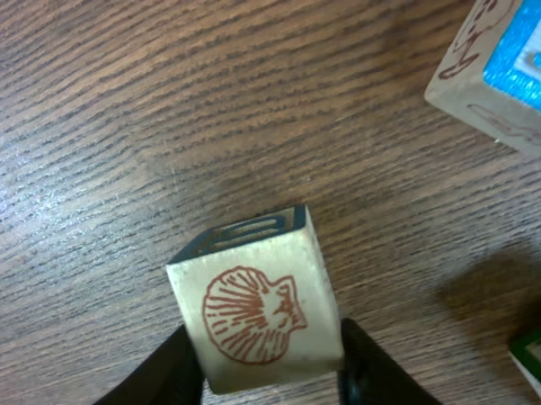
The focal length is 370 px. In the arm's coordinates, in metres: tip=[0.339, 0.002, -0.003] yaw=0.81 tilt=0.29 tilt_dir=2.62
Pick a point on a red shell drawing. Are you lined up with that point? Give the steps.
Red shell drawing: at (254, 315)
Where the gripper would land: (270, 335)
Gap right in the picture ≈ -0.002 m
Gap up in the picture ≈ 0.014 m
Picture right, in the arm's axes = (cos(yaw), sin(yaw)) = (cos(0.81), sin(0.81)) = (0.689, 0.724)
Picture up, in the arm's axes = (-sin(yaw), cos(yaw)) = (-0.724, 0.689)
Move = gap right · picture right + gap up · picture up = -0.002 · (0.689, 0.724) + 0.014 · (-0.724, 0.689) = (-0.012, 0.008) m
Goal = tip + move = (0.339, 0.002) + (-0.012, 0.008) = (0.327, 0.010) m
Length of the move = √((-0.012)² + 0.008²) = 0.014 m
Lined up (within 0.02 m)? 0.014 < 0.02, so yes
